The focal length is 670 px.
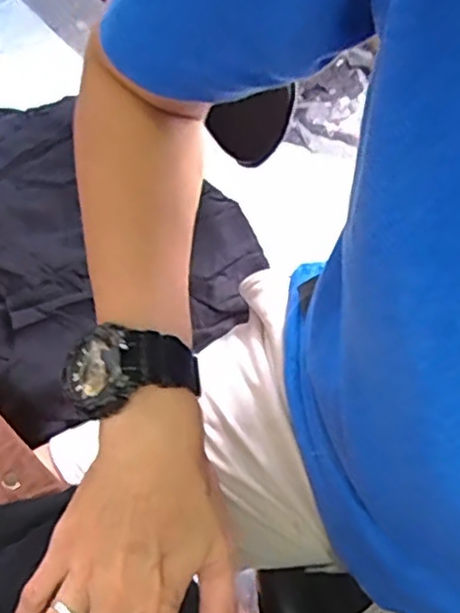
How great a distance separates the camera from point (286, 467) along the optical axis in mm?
510

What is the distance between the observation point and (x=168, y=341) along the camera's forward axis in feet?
1.110

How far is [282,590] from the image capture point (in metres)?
0.544

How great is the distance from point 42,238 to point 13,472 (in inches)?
12.34

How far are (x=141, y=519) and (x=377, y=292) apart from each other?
0.519ft

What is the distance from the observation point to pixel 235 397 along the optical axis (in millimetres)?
530

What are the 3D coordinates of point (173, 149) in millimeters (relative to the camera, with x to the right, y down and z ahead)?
(-34, -86, 383)

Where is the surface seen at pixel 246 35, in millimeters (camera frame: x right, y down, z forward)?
(5, -106, 283)

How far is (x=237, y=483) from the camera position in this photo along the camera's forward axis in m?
0.508

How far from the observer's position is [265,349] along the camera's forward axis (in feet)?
1.812

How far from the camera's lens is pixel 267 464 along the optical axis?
0.510 m

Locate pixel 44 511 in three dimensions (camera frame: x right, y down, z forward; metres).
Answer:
(-0.112, 0.125, 0.383)

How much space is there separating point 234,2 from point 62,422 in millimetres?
395

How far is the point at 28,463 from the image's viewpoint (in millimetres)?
408

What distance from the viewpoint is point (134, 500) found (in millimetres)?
329
